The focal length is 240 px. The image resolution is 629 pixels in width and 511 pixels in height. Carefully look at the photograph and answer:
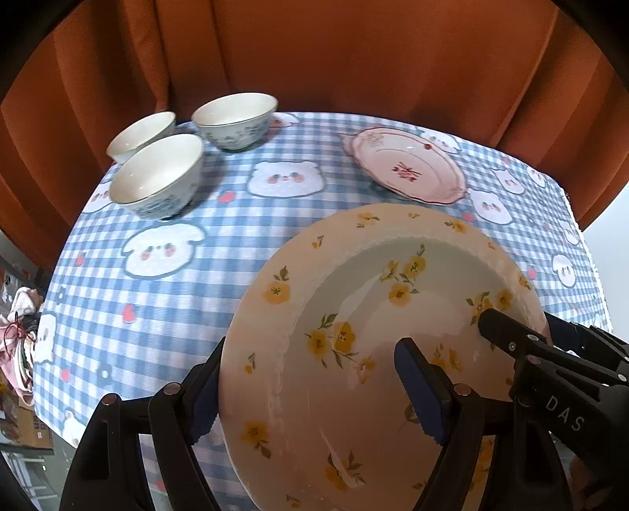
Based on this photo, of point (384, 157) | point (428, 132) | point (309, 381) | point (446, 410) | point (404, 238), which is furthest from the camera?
point (428, 132)

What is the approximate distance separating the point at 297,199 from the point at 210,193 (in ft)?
0.381

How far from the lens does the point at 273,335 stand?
91 millimetres

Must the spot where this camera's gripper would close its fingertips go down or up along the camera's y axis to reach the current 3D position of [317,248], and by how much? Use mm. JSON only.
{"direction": "up", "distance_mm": 47}

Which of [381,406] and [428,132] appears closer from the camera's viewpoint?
[381,406]

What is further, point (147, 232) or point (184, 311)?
point (147, 232)

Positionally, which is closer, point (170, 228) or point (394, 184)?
point (170, 228)

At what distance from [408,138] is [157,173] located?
1.248 ft

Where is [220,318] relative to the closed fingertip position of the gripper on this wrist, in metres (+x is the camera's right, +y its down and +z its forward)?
(-0.089, 0.006, 0.079)

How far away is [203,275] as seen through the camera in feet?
0.746

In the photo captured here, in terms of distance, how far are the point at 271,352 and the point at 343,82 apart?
461 millimetres

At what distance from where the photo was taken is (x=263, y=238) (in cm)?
25.3

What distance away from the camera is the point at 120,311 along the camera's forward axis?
7.82 inches

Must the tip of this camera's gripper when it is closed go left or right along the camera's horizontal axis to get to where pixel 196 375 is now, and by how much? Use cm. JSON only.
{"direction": "left", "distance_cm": 4.6}

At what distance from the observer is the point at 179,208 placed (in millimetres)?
233

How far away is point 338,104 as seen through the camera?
0.385 m

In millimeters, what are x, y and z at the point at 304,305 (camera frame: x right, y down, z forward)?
(-5, 12, 98)

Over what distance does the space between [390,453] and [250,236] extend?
23.4 centimetres

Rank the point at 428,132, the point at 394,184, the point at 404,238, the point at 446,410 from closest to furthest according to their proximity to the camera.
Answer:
1. the point at 446,410
2. the point at 404,238
3. the point at 394,184
4. the point at 428,132

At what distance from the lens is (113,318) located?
0.635 feet

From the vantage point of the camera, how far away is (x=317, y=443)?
8.6 cm

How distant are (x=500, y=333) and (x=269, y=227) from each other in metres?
0.235

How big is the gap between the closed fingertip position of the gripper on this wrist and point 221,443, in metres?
0.138

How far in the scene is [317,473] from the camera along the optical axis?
7.3cm

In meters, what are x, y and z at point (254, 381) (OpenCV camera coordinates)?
(-0.023, 0.040, 0.082)

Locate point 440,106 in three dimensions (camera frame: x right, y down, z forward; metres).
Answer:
(0.255, -0.348, 0.362)

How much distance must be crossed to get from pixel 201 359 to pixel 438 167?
1.332 feet
